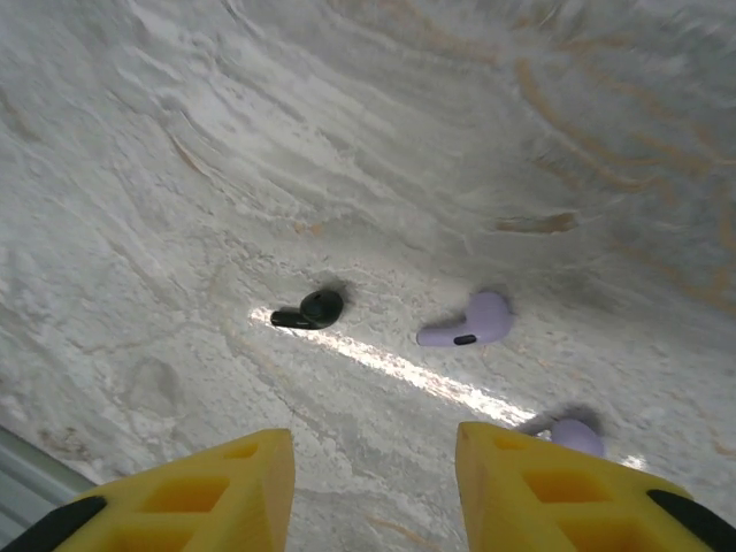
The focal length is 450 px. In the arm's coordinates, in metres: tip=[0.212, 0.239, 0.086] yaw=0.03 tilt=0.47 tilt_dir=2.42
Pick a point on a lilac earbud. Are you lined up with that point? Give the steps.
Lilac earbud: pixel (469, 323)
Going straight down, the gripper lands at: (442, 350)
Offset right in the image: about 0.011 m
Offset up in the image: about 0.013 m
Image right, in the arm's axes = (cos(yaw), sin(yaw)) = (cos(0.03), sin(0.03)) = (1.000, 0.030)
Image up, in the arm's axes = (-sin(yaw), cos(yaw)) = (-0.030, 1.000)
Move = offset right * image right + offset up * image up = 0.011 * (1.000, 0.030) + 0.013 * (-0.030, 1.000) = (0.011, 0.013) m
Target = tip + move = (0.212, 0.239) + (0.011, 0.013) = (0.223, 0.252) m
Distance to move = sqrt(0.011^2 + 0.013^2) = 0.017 m
Lined up (within 0.02 m)? 0.017 < 0.02, so yes
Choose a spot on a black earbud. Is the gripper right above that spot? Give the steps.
Black earbud: pixel (311, 309)
Going straight down, the gripper lands at: (442, 350)
Offset right in the image: about -0.044 m
Offset up in the image: about 0.015 m
Image right, in the arm's axes = (cos(yaw), sin(yaw)) = (cos(0.03), sin(0.03)) = (1.000, 0.030)
Image up, in the arm's axes = (-sin(yaw), cos(yaw)) = (-0.030, 1.000)
Move = offset right * image right + offset up * image up = -0.044 * (1.000, 0.030) + 0.015 * (-0.030, 1.000) = (-0.044, 0.014) m
Target = tip + move = (0.212, 0.239) + (-0.044, 0.014) = (0.168, 0.253) m
Distance to move = sqrt((-0.044)^2 + 0.014^2) = 0.046 m
Lined up (within 0.02 m)? 0.046 >= 0.02, so no
